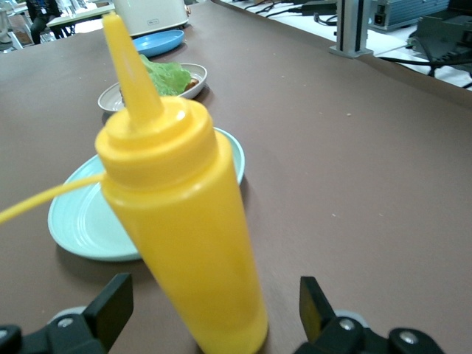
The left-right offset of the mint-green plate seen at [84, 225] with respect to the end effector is 136 mm left.
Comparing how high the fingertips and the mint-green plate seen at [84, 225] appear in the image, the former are lower.
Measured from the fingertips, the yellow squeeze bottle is 100 mm away.
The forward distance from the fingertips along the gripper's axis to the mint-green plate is 111 mm.
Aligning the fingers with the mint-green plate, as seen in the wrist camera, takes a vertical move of 2 mm up.
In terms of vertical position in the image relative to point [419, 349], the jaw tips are further up.
